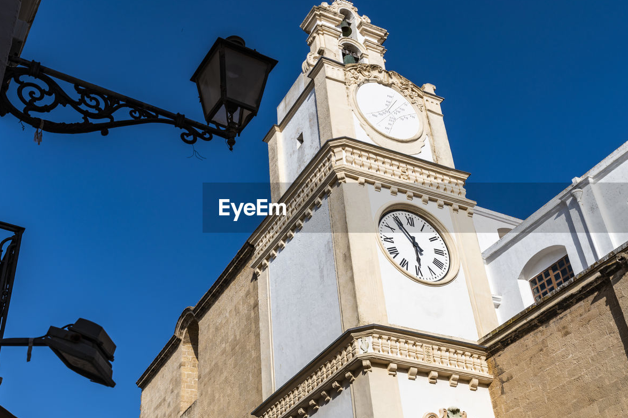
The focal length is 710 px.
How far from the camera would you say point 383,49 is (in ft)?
55.6

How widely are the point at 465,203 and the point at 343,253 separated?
3.27 m

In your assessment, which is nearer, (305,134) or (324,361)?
(324,361)

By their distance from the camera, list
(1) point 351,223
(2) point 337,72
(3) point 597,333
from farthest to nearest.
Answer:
(2) point 337,72 → (1) point 351,223 → (3) point 597,333

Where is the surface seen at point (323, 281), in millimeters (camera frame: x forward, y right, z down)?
(12217, 165, 1244)

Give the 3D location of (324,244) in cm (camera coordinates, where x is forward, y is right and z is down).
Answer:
(1247, 19, 62)

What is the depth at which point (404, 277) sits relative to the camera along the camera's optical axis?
39.3 ft

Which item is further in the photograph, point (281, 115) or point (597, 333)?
point (281, 115)

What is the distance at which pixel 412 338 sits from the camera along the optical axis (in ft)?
36.3

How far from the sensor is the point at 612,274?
32.7 feet

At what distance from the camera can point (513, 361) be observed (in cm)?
1126

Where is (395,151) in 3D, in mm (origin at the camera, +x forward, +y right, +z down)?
(13573, 1554, -1105)

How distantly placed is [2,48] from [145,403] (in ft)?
66.5

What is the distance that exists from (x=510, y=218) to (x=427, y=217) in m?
6.04

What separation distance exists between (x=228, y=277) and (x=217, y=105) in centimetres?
1338

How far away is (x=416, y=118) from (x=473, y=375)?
5767 mm

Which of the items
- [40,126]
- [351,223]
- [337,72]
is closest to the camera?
[40,126]

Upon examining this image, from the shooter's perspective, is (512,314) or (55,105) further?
(512,314)

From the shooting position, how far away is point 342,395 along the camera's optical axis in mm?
10810

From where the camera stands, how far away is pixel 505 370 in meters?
11.3

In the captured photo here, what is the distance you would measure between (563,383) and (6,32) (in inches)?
355

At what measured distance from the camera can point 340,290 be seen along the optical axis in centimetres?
1160

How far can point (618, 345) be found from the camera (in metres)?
9.66
